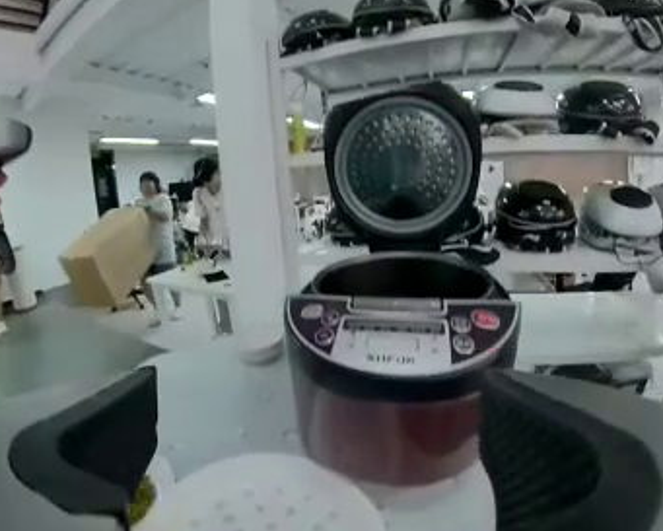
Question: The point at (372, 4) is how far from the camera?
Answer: Roughly 82.2 centimeters.

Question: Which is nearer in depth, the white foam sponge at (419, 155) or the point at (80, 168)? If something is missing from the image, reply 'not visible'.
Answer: not visible

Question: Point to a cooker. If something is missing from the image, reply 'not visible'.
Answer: (405, 349)

